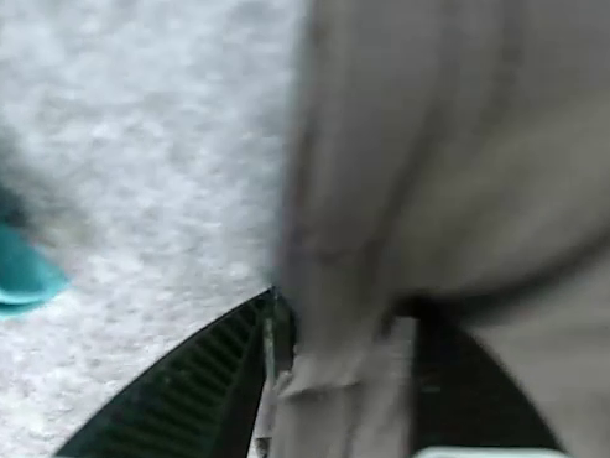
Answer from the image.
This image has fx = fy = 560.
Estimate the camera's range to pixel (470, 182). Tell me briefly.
I'd say 10.0 cm.
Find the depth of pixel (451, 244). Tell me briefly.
Roughly 11.3 cm.
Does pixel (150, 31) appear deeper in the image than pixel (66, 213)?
no
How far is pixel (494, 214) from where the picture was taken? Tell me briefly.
10.6 cm or so.
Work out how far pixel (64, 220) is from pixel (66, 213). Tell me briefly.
They're about 0.2 cm apart.
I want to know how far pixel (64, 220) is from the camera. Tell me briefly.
The depth is 10.9 cm.
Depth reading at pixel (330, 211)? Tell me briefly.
The depth is 10.4 cm.
